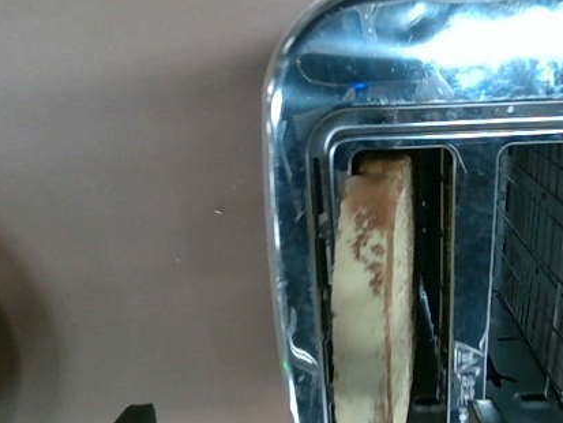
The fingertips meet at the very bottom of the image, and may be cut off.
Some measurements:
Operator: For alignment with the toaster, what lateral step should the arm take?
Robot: right 5.2 centimeters
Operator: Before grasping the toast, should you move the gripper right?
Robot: yes
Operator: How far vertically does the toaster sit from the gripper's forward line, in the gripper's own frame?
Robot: up 11.6 centimeters
